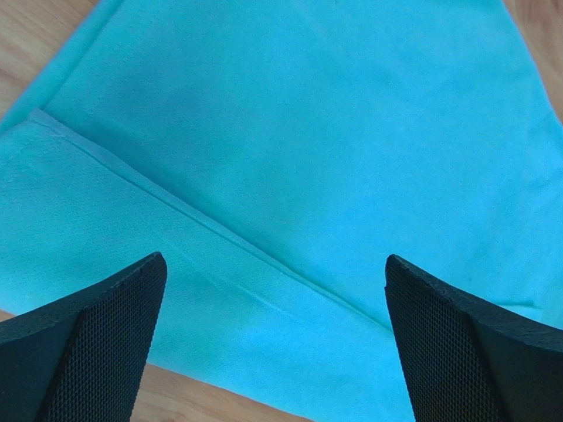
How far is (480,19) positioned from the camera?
0.295 m

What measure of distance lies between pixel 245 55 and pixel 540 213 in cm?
36.3

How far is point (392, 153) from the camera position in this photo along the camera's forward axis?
0.928 ft

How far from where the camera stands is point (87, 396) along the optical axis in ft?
0.287

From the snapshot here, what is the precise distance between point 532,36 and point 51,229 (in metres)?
0.396

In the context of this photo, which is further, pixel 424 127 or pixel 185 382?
pixel 424 127

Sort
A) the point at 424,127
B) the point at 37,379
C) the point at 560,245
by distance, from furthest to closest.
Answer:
the point at 560,245 → the point at 424,127 → the point at 37,379

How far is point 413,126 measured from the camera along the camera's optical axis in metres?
0.287

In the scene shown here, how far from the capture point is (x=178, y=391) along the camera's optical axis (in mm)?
236

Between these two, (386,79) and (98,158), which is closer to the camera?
(98,158)

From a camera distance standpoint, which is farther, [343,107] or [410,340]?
[343,107]

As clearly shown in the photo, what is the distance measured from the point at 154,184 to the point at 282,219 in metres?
0.084

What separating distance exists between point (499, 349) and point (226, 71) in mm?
186

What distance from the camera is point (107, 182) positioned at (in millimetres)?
191

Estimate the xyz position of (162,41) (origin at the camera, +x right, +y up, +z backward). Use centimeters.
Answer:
(-6.0, 8.5, -19.0)

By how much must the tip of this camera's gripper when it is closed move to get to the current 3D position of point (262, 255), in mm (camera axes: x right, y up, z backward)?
(-9, -8, -97)

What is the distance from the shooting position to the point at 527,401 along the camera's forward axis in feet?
0.213

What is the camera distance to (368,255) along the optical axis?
0.293 meters

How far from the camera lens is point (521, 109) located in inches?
13.60

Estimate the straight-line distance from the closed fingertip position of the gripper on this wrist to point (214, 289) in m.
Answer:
0.097

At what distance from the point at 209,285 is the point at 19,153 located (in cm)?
12.1

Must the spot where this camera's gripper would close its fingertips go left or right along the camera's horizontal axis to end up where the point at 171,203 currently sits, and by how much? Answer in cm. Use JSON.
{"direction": "left", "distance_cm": 5.8}

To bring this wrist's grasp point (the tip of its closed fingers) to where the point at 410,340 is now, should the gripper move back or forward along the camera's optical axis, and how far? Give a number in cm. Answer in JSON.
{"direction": "back", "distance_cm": 2.9}

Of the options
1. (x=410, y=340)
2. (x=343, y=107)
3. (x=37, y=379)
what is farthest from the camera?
(x=343, y=107)

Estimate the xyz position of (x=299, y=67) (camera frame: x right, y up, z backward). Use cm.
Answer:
(1.1, 8.7, -23.1)

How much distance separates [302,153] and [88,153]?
124 mm

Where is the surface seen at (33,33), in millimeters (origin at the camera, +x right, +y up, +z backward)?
(-109, 78, -164)
